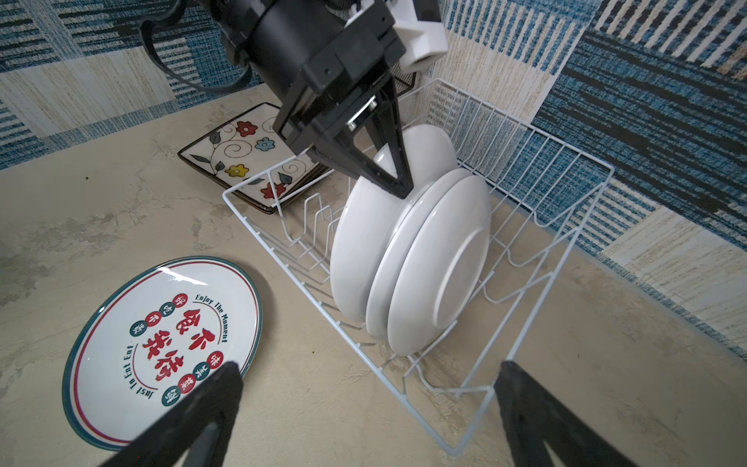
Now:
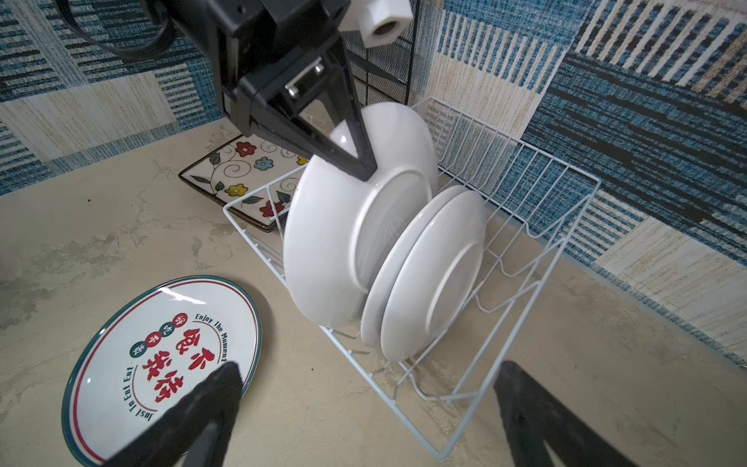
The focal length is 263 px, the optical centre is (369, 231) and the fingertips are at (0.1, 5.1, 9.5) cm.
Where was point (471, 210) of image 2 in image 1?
[476, 198]
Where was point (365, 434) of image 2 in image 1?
[365, 417]
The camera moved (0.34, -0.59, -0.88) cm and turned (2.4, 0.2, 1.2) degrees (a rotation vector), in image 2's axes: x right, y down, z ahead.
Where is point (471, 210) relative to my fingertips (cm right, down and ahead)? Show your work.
Same point in image 1: (476, 198)
Lens distortion: small
Corrected for the turn = (476, 198) rotated by (-2.4, -0.2, -1.2) degrees = (474, 207)
Shift in x = 474 - 471 = 3 px, too small to triangulate
Depth ~ 28.2 cm
Right of the camera ~ 11.0 cm
Down from the camera ~ -2.0 cm
From the fingertips = (right, down, depth) - fingertips = (11.0, -2.0, 28.2) - (0.1, 5.1, 9.5) = (10.9, -7.1, 18.7) cm
If I closed now, would that point be between the fingertips? no
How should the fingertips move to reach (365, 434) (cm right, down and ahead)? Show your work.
Same point in image 1: (365, 417)
Lens distortion: small
Corrected for the turn = (365, 417) rotated by (-2.4, -0.2, -1.2) degrees = (368, 434)
Shift in x = 368 - 365 = 3 px, too small to triangulate
Depth ~ 29.9 cm
Right of the camera ~ -0.5 cm
Down from the camera ~ 21.6 cm
From the fingertips = (right, down, depth) - fingertips = (-0.5, 21.6, 29.9) - (0.1, 5.1, 9.5) = (-0.6, 16.5, 20.4) cm
If I closed now, would that point be between the fingertips? no
